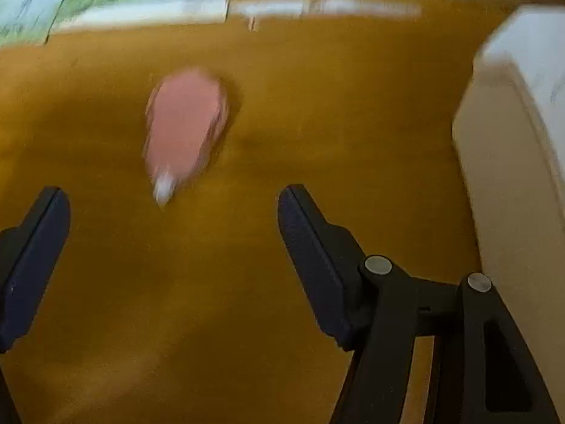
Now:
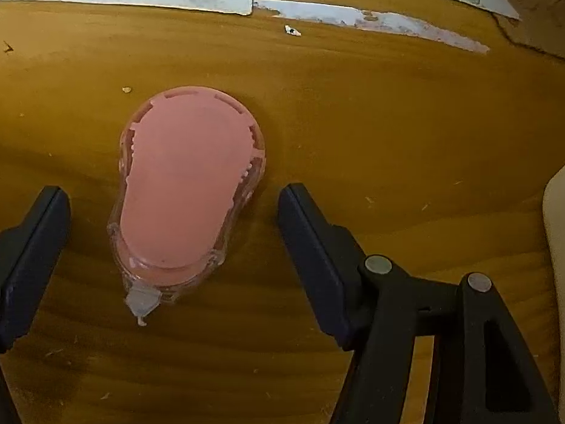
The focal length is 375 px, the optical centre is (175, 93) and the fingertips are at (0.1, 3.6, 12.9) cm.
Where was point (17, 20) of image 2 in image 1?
[75, 45]
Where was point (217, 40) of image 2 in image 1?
[205, 40]
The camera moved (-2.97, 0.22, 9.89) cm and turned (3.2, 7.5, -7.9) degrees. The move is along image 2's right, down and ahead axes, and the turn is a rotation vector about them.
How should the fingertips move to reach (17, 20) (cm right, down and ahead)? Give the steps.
Match in image 1: (75, 45)
Lens distortion: too large to triangulate
Estimated depth ≈ 18.2 cm
Right of the camera ≈ -8.3 cm
Down from the camera ≈ -3.8 cm
Offset = (right, down, depth) − fingertips = (-8.3, -3.8, 18.2) − (0.1, 3.6, 12.9) = (-8.4, -7.4, 5.3) cm
Between the fingers? no
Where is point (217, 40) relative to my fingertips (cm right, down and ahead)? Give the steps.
Match in image 1: (205, 40)
Lens distortion: small
With the camera's turn undone = (205, 40) rotated by (-3.2, -7.5, 7.9) degrees = (161, 63)
Parallax in x = 161 − 217 = -56 px
Pixels from centre = 161 − 175 = -14 px
Depth = (focal length × move right − pixels from centre × move ahead) / parallax = (375 × (-2.97) − (-14) × 9.89) / (-56) = (-1113.75 − (-138.46)) / (-56) = -975.29 / (-56) = 17.4 cm
Right of the camera = (x − centre x) × depth / focal length = (217 − 175) × 17.4 / 375 = 1.9 cm
Down from the camera = (y − centre y) × depth / focal length = (40 − 93) × 17.4 / 375 = -2.5 cm
Offset = (right, down, depth) − fingertips = (1.9, -2.5, 17.4) − (0.1, 3.6, 12.9) = (1.8, -6.1, 4.5) cm
Between the fingers? no
